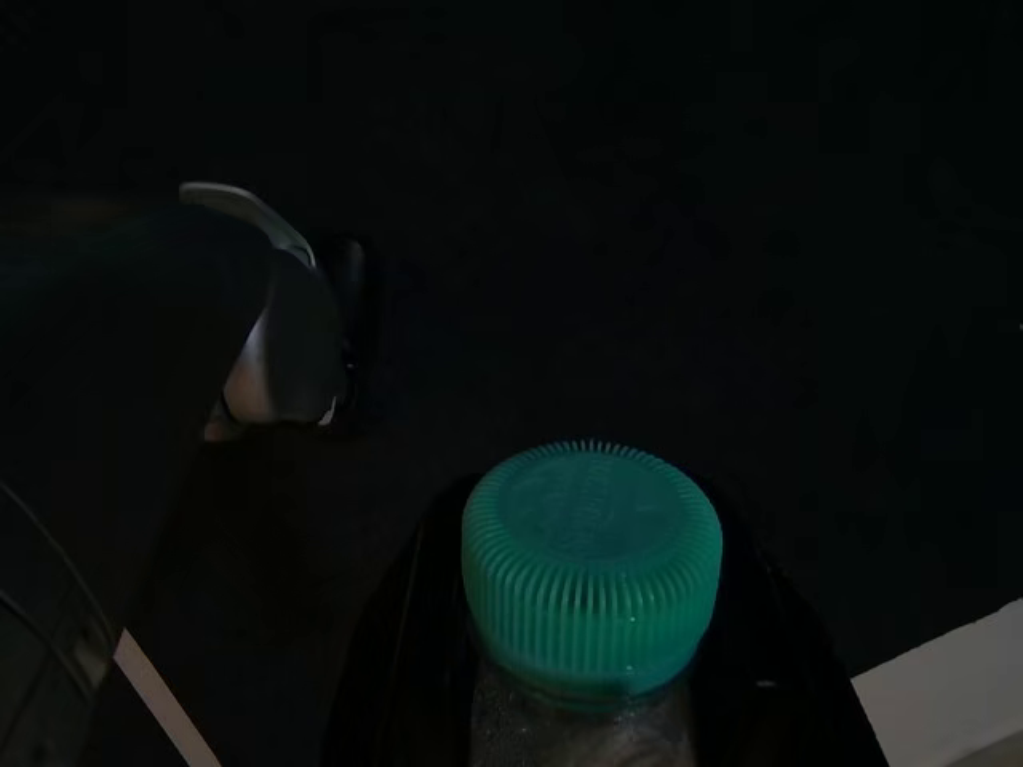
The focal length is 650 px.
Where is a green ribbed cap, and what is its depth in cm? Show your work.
Pixel: (592, 542)
Opposite edges: (462, 553), (716, 585)
Apparent span = √((716 - 462)² + (585 - 553)²) = 256 px
True span ≈ 2.7 cm
Distance from the camera = focal length · true span / apparent span = 650 · 2.7 / 256 = 6.9 cm
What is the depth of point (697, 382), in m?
0.59
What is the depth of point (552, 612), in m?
0.06
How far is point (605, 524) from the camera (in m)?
0.07
